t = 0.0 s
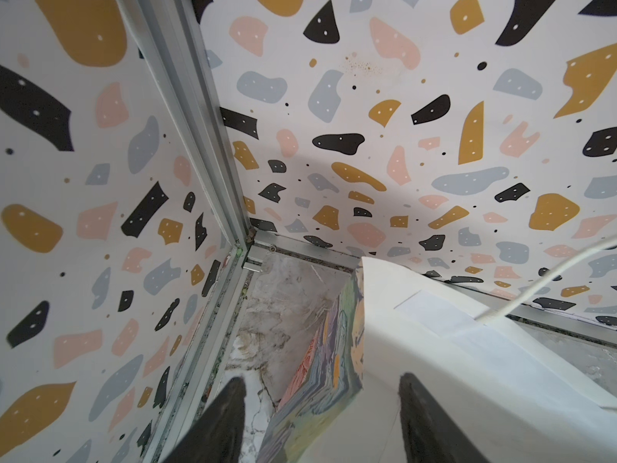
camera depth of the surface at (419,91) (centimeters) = 19.9
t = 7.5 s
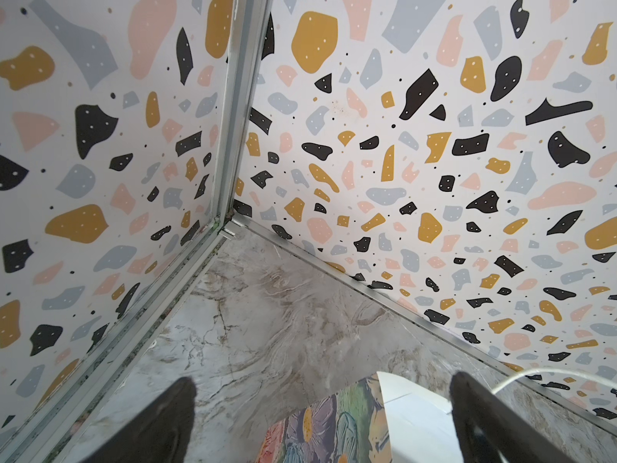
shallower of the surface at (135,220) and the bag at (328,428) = bag at (328,428)
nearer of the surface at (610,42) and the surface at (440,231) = surface at (610,42)
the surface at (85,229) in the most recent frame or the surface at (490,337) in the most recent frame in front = surface at (85,229) in the most recent frame
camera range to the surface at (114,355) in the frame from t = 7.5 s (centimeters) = 37.4
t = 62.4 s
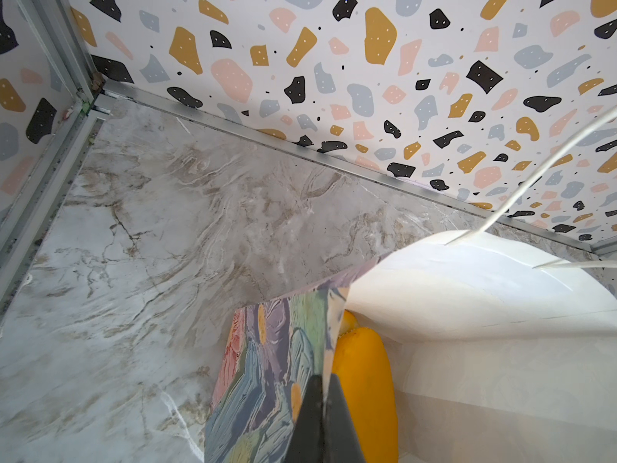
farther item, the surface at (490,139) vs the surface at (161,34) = surface at (490,139)
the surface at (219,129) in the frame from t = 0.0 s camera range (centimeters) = 27.4
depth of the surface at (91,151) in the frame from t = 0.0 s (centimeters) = 18.5
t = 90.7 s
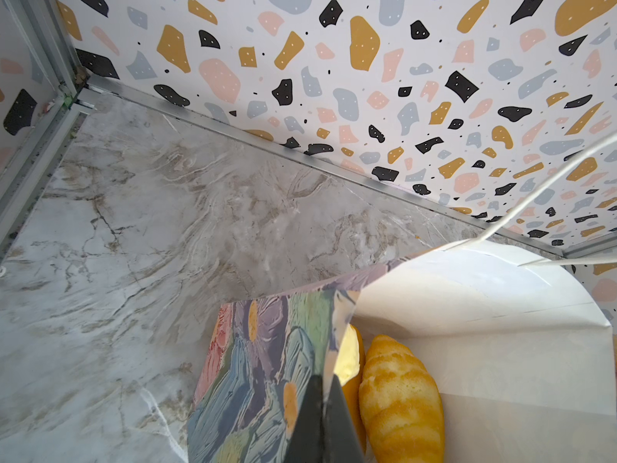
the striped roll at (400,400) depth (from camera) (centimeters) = 16.9
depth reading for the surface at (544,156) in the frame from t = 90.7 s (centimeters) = 47.0
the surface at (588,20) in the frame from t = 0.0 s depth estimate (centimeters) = 14.5
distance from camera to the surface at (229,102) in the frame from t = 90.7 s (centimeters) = 43.1
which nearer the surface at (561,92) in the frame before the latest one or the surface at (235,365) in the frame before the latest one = surface at (235,365) in the frame before the latest one
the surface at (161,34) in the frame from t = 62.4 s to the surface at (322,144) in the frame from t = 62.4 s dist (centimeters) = 26.4
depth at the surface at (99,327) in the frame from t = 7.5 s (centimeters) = 37.4
